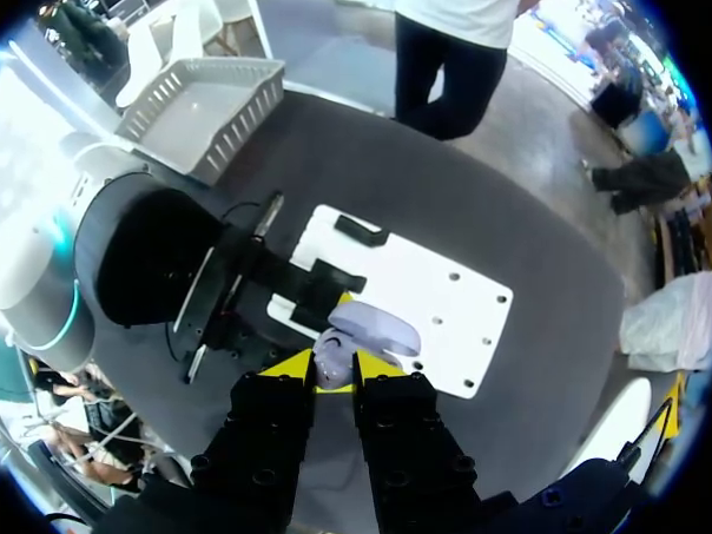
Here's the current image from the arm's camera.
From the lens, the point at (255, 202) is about 12.6 in away.
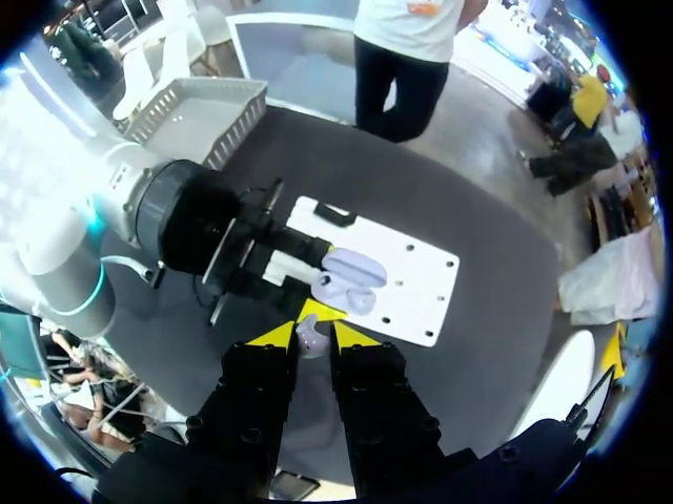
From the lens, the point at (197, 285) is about 12.9 in away.
